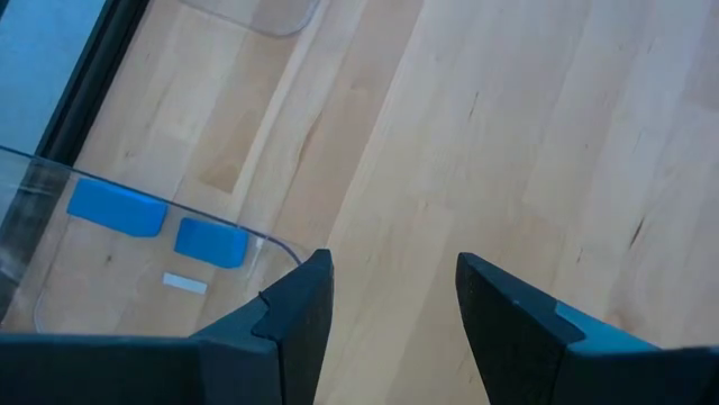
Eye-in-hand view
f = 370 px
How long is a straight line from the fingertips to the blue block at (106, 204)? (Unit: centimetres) 29 centimetres
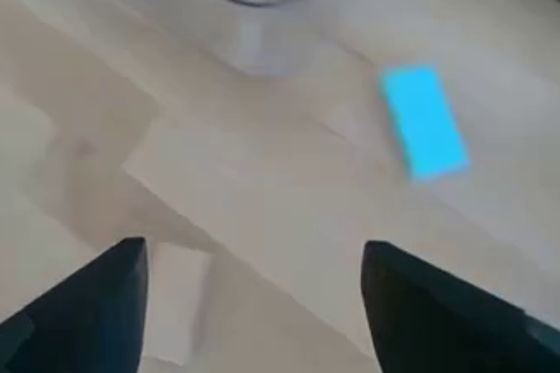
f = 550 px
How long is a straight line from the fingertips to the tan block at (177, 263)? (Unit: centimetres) 22 centimetres
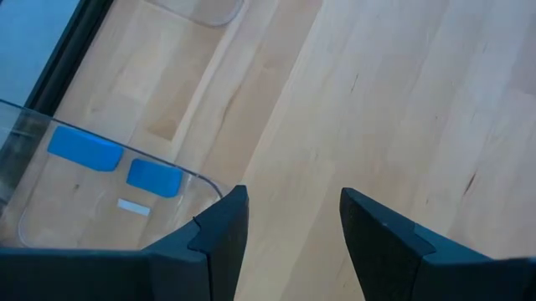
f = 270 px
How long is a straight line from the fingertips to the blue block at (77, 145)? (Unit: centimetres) 29 centimetres
